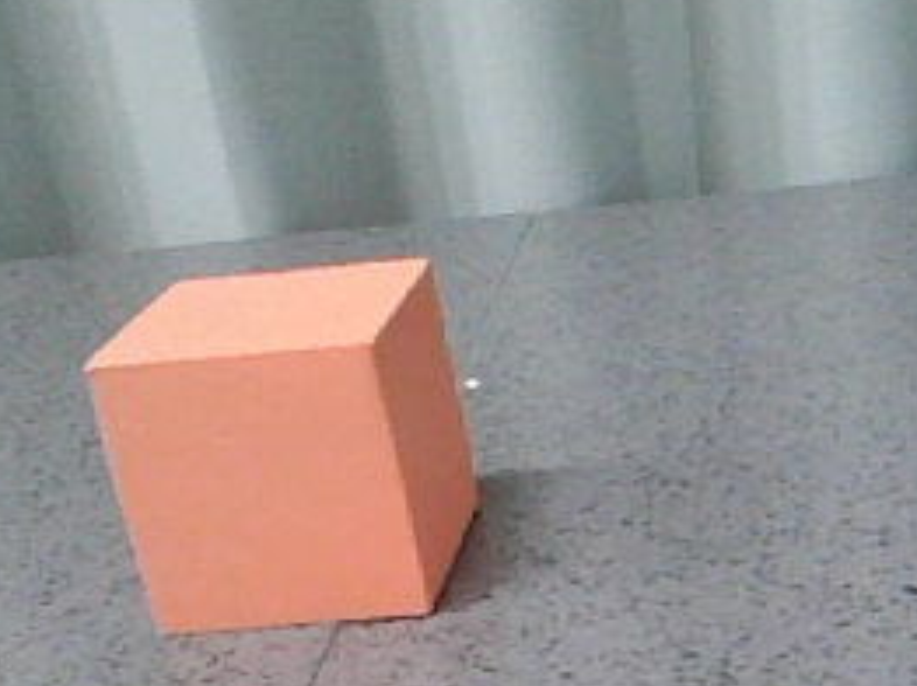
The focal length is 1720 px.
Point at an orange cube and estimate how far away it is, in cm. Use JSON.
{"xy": [285, 435], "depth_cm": 35.5}
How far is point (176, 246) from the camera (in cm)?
69.6
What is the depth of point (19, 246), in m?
0.73
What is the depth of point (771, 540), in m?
0.38
